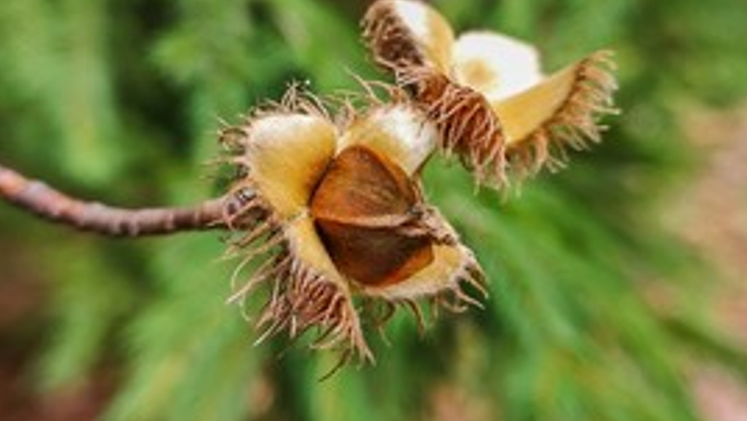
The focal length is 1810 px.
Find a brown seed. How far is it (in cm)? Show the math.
Pixel: (369, 218)
Endpoints: (338, 154), (399, 280)
Size in pixels = √((399 - 338)² + (280 - 154)²) = 140 px
Real size ≈ 1.4 cm
Distance = focal length · real size / size in pixels = 1810 · 1.4 / 140 = 18.1 cm
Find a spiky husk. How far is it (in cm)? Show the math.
Pixel: (280, 260)
Endpoints: (252, 112), (316, 347)
Size in pixels = √((316 - 252)² + (347 - 112)²) = 244 px
Real size ≈ 2.5 cm
Distance = focal length · real size / size in pixels = 1810 · 2.5 / 244 = 18.5 cm
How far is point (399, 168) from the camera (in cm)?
18.2
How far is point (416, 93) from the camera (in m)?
0.190
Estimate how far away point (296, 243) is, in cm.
18.3
